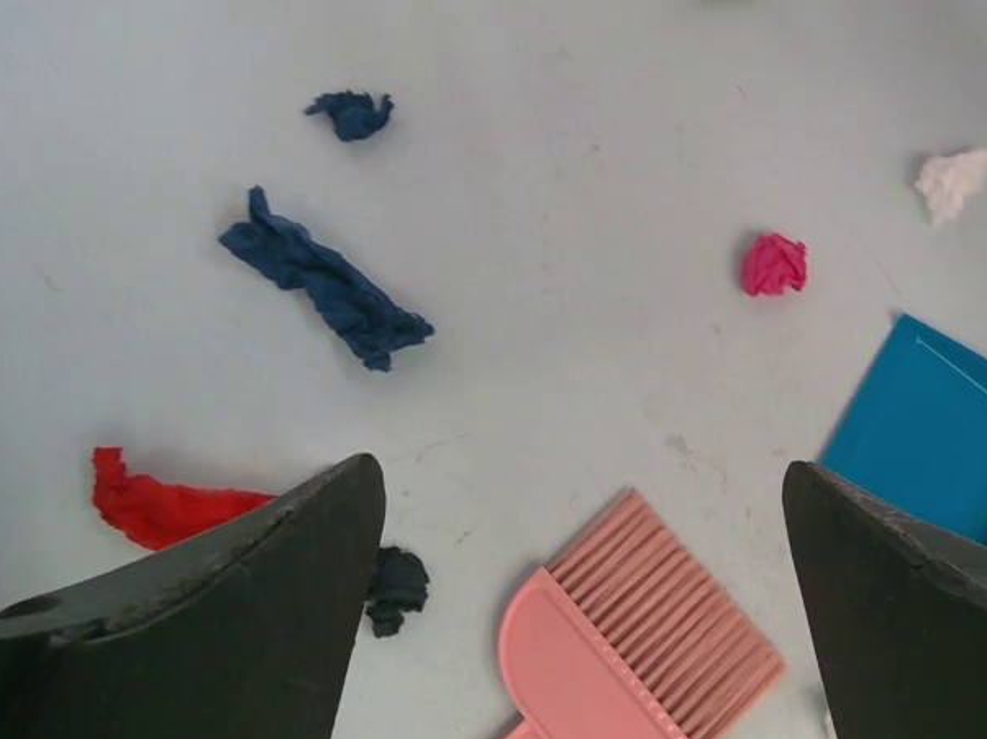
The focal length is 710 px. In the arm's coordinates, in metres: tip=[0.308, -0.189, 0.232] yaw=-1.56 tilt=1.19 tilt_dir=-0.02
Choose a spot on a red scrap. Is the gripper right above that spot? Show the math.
Red scrap: pixel (158, 505)
Going straight down, the gripper lands at: (551, 561)
Gap right in the picture ≈ -0.189 m
Gap up in the picture ≈ 0.024 m
Picture right, in the arm's axes = (cos(yaw), sin(yaw)) = (cos(-1.56), sin(-1.56)) = (0.011, -1.000)
Picture up, in the arm's axes = (-sin(yaw), cos(yaw)) = (1.000, 0.011)
Move = gap right × picture right + gap up × picture up = -0.189 × (0.011, -1.000) + 0.024 × (1.000, 0.011) = (0.022, 0.189) m
New position = tip + move = (0.308, -0.189) + (0.022, 0.189) = (0.330, 0.000) m
Length of the move = √(0.022² + 0.189²) = 0.190 m
Lined up (within 0.02 m)? 0.190 ≥ 0.02, so no
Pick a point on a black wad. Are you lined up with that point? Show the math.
Black wad: pixel (397, 587)
Going straight down, the gripper lands at: (551, 561)
Gap right in the picture ≈ -0.075 m
Gap up in the picture ≈ -0.013 m
Picture right, in the arm's axes = (cos(yaw), sin(yaw)) = (cos(-1.56), sin(-1.56)) = (0.011, -1.000)
Picture up, in the arm's axes = (-sin(yaw), cos(yaw)) = (1.000, 0.011)
Move = gap right × picture right + gap up × picture up = -0.075 × (0.011, -1.000) + (-0.013) × (1.000, 0.011) = (-0.014, 0.075) m
New position = tip + move = (0.308, -0.189) + (-0.014, 0.075) = (0.294, -0.114) m
Length of the move = √((-0.014)² + 0.075²) = 0.076 m
Lined up (within 0.02 m)? 0.076 ≥ 0.02, so no
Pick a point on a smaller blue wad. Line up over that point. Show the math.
Smaller blue wad: pixel (353, 113)
Going straight down, the gripper lands at: (551, 561)
Gap right in the picture ≈ -0.120 m
Gap up in the picture ≈ 0.255 m
Picture right, in the arm's axes = (cos(yaw), sin(yaw)) = (cos(-1.56), sin(-1.56)) = (0.011, -1.000)
Picture up, in the arm's axes = (-sin(yaw), cos(yaw)) = (1.000, 0.011)
Move = gap right × picture right + gap up × picture up = -0.120 × (0.011, -1.000) + 0.255 × (1.000, 0.011) = (0.254, 0.123) m
New position = tip + move = (0.308, -0.189) + (0.254, 0.123) = (0.562, -0.066) m
Length of the move = √(0.254² + 0.123²) = 0.282 m
Lined up already (within 0.02 m)? 0.282 ≥ 0.02, so no
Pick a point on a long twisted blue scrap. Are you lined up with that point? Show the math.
Long twisted blue scrap: pixel (323, 277)
Going straight down, the gripper lands at: (551, 561)
Gap right in the picture ≈ -0.126 m
Gap up in the picture ≈ 0.149 m
Picture right, in the arm's axes = (cos(yaw), sin(yaw)) = (cos(-1.56), sin(-1.56)) = (0.011, -1.000)
Picture up, in the arm's axes = (-sin(yaw), cos(yaw)) = (1.000, 0.011)
Move = gap right × picture right + gap up × picture up = -0.126 × (0.011, -1.000) + 0.149 × (1.000, 0.011) = (0.148, 0.128) m
New position = tip + move = (0.308, -0.189) + (0.148, 0.128) = (0.456, -0.061) m
Length of the move = √(0.148² + 0.128²) = 0.196 m
Lined up (within 0.02 m)? 0.196 ≥ 0.02, so no
